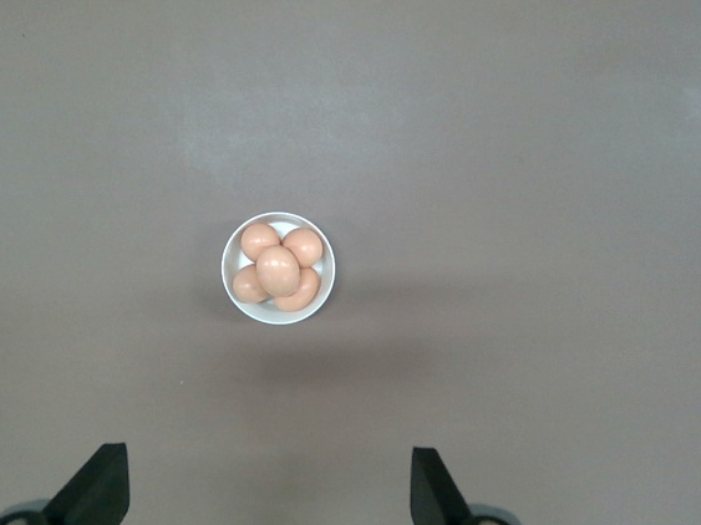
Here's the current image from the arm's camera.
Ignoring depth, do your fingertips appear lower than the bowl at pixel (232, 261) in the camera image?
yes
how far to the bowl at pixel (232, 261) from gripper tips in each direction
left by 6.6 centimetres; up by 3.9 centimetres; forward by 36.9 centimetres
